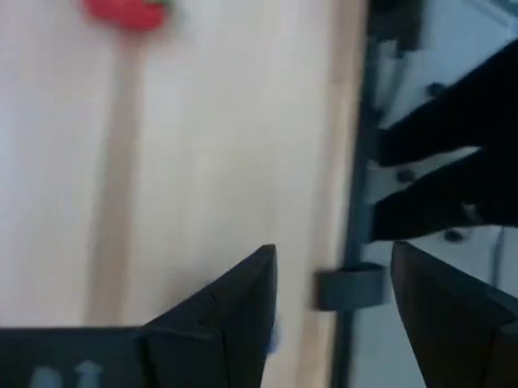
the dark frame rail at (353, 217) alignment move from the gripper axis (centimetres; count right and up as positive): [2.5, -3.7]
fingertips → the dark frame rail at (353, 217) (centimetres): 12.9
